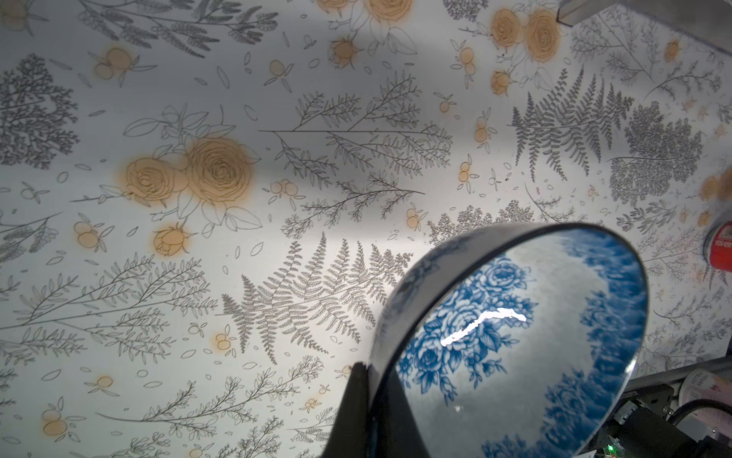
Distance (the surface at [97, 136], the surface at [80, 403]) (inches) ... 7
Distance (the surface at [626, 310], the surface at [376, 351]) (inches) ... 4
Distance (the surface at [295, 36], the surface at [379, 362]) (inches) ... 8
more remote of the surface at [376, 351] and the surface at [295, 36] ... surface at [295, 36]
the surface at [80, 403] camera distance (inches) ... 7
